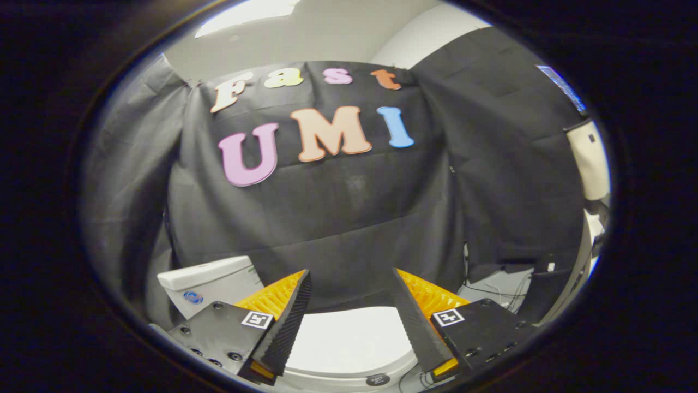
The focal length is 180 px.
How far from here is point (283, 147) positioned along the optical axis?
0.694 metres

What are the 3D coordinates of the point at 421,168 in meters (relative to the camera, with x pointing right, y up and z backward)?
(0.354, 0.209, -0.873)

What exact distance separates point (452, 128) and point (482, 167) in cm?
34.2

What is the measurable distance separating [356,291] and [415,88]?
1.511 m

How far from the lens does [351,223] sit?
0.758 meters

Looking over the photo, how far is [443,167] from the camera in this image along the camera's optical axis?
3.007ft

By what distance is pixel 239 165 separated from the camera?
2.164 ft

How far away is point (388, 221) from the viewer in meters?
0.805

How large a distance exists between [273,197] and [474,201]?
3.428ft

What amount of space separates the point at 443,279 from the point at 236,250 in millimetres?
1049

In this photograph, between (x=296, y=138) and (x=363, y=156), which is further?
(x=363, y=156)

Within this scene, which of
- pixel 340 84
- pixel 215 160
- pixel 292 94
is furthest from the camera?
pixel 340 84

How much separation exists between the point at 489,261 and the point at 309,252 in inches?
39.69

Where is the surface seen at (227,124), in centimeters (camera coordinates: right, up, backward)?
(-64.0, 46.2, -64.5)

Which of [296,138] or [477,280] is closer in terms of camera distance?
[296,138]

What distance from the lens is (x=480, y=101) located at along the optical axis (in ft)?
2.364

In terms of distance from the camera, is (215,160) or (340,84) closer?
(215,160)

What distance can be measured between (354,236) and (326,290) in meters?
0.309

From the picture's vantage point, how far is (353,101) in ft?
2.634

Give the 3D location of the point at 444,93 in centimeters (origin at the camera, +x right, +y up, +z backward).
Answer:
(63.3, 88.3, -89.6)

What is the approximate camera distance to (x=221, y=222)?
24.29 inches

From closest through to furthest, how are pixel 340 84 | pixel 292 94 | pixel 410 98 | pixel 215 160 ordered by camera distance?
pixel 215 160
pixel 292 94
pixel 340 84
pixel 410 98

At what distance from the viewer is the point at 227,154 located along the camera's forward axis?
2.130 feet
